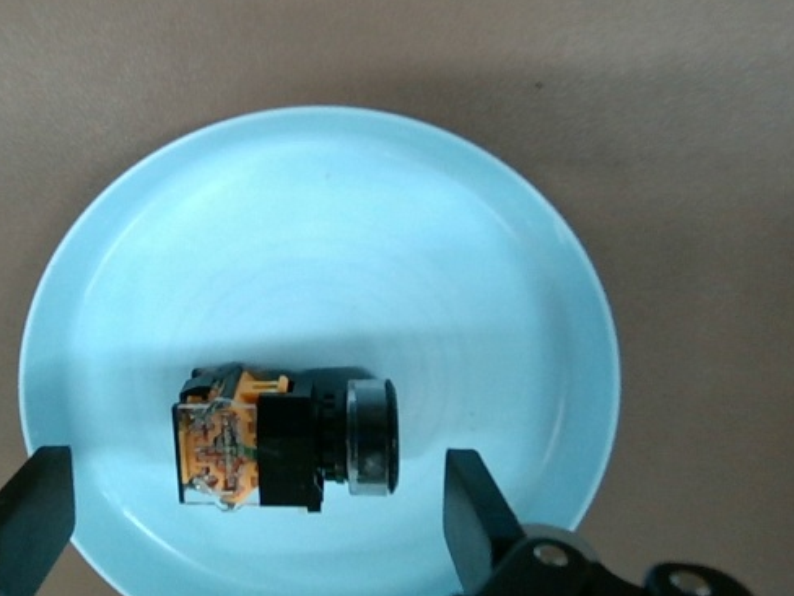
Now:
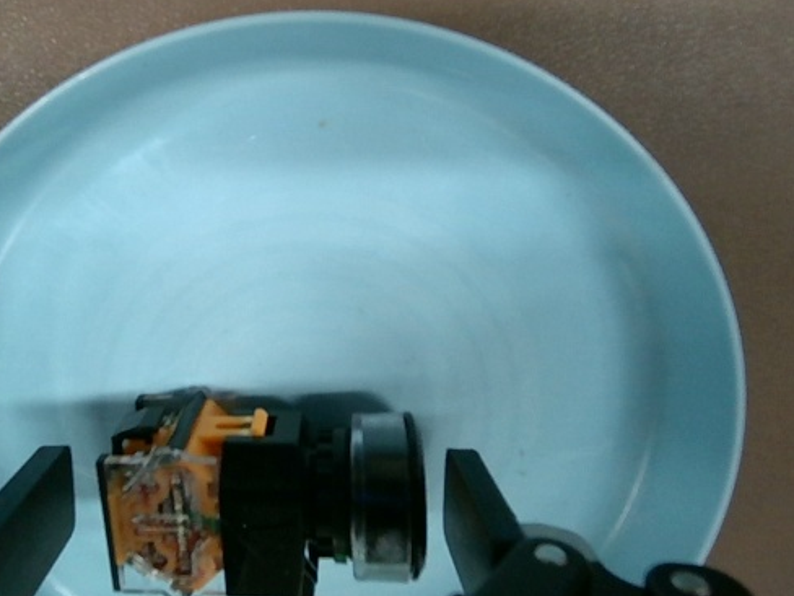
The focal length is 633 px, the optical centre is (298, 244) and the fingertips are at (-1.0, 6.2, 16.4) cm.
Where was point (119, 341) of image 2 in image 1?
[181, 326]
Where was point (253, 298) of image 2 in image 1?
[277, 296]
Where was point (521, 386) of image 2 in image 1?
[469, 363]
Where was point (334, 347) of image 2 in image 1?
[334, 332]
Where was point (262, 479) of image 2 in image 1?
[285, 422]
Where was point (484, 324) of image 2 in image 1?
[442, 319]
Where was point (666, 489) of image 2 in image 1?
[573, 438]
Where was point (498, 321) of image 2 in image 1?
[452, 316]
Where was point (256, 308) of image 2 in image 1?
[279, 303]
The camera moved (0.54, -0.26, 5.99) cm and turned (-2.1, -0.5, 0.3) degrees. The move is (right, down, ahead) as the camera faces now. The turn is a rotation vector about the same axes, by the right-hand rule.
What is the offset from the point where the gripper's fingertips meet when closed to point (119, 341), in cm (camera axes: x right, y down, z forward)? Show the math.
Match in image 1: (181, 326)
Lens distortion: small
With the camera's turn undone = (181, 326) rotated by (2.1, 0.5, -0.3) degrees = (188, 303)
Shift in x = 188 - 119 = 69 px
Pixels from centre = 188 - 298 = -110 px
Depth = (focal length * move right - pixels from centre * move ahead) / shift = (633 * 0.54 - (-110) * 5.99) / 69 = (341.82 - (-658.9)) / 69 = 1000.72 / 69 = 14.5 cm
Right of the camera = (x - centre x) * depth / focal length = (119 - 298) * 14.5 / 633 = -4.1 cm
Down from the camera = (y - centre y) * depth / focal length = (341 - 244) * 14.5 / 633 = 2.2 cm
Offset = (right, down, depth) - fingertips = (-4.1, 2.2, 14.5) - (-1.0, 6.2, 16.4) = (-3.1, -4.0, -1.9) cm
Would the fingertips close on that exact spot? no
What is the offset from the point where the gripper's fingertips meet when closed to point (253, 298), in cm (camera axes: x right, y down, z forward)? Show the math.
Match in image 1: (277, 296)
Lens distortion: small
With the camera's turn undone = (277, 296) rotated by (2.1, 0.5, -0.3) degrees = (283, 273)
Shift in x = 283 - 253 = 30 px
Pixels from centre = 283 - 298 = -15 px
Depth = (focal length * move right - pixels from centre * move ahead) / shift = (633 * 0.54 - (-15) * 5.99) / 30 = (341.82 - (-89.85)) / 30 = 431.67 / 30 = 14.4 cm
Right of the camera = (x - centre x) * depth / focal length = (253 - 298) * 14.4 / 633 = -1.0 cm
Down from the camera = (y - centre y) * depth / focal length = (298 - 244) * 14.4 / 633 = 1.2 cm
Offset = (right, down, depth) - fingertips = (-1.0, 1.2, 14.4) - (-1.0, 6.2, 16.4) = (0.0, -5.0, -2.0) cm
Would the fingertips close on that exact spot? no
